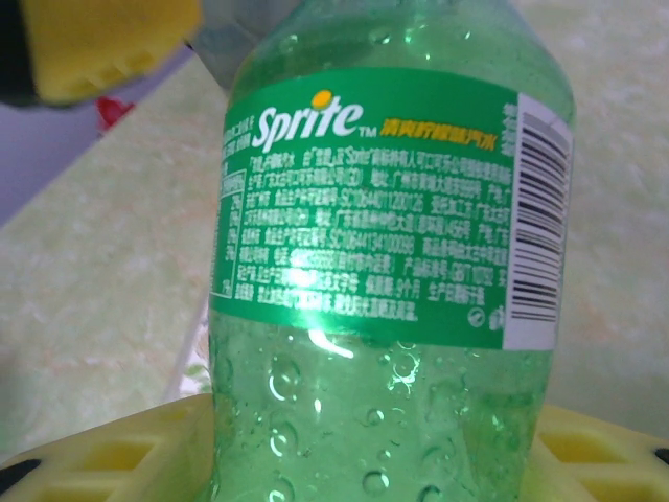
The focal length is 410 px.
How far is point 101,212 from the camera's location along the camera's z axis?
454 millimetres

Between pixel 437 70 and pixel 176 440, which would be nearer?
pixel 437 70

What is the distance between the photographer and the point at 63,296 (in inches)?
15.84

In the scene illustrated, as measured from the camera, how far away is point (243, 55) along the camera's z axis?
1.372 feet

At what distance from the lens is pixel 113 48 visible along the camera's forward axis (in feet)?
0.434

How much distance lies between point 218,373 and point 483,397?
39 mm

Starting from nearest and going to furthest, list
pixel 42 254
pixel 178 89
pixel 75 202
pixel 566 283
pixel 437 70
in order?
pixel 437 70 → pixel 566 283 → pixel 42 254 → pixel 75 202 → pixel 178 89

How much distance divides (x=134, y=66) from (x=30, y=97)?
1.30 inches

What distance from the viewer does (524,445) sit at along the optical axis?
0.205 ft

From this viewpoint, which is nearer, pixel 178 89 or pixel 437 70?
pixel 437 70

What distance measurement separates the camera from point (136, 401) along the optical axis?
322 mm

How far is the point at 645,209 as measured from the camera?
0.295 metres

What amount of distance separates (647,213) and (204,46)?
1.416 ft

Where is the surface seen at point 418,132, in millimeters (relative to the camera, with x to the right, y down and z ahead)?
(10, -14, 49)

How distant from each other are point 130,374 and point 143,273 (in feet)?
0.324

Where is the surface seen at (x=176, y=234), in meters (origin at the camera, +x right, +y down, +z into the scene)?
(-0.161, -0.017, 0.405)

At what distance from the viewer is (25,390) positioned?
355 mm

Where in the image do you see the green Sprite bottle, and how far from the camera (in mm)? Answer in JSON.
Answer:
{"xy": [386, 210], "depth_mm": 50}
